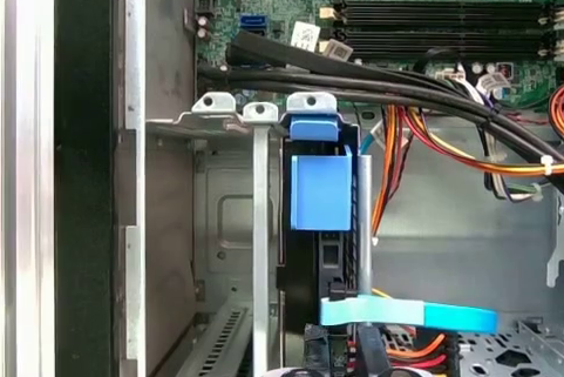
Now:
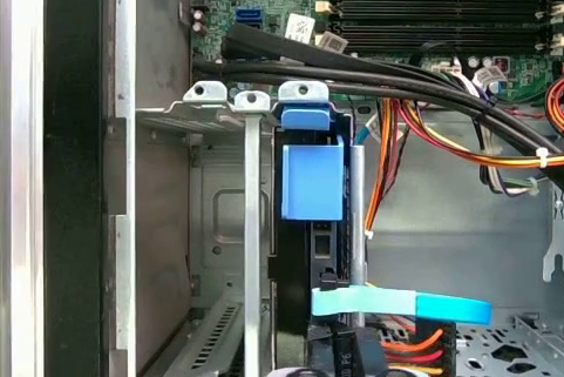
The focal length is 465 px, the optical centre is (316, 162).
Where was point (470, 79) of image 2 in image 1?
[474, 85]
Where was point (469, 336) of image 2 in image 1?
[473, 341]
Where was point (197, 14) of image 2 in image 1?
[202, 20]
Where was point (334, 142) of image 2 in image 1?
[342, 152]
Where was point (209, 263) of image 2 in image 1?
[214, 268]
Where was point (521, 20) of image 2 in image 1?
[524, 26]
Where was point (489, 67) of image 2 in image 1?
[493, 73]
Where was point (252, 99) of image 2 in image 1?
[261, 110]
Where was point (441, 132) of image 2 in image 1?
[445, 138]
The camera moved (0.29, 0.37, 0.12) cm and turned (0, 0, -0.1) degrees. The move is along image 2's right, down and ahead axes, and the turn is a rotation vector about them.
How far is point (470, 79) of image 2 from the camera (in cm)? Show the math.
Same point in image 1: (474, 85)
Lens distortion: small
Without the rotation = (474, 85) rotated by (0, 0, 0.1) degrees = (474, 85)
Parallax in y = 85 - 79 = 6 px, too small to triangulate
Estimated depth ~ 29.2 cm
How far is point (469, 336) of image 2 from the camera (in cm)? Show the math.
Same point in image 1: (473, 341)
Lens distortion: small
Without the rotation = (473, 341) rotated by (0, 0, 0.1) degrees = (473, 341)
Parallax in y = 341 - 336 = 5 px, too small to triangulate
Estimated depth ~ 29.8 cm
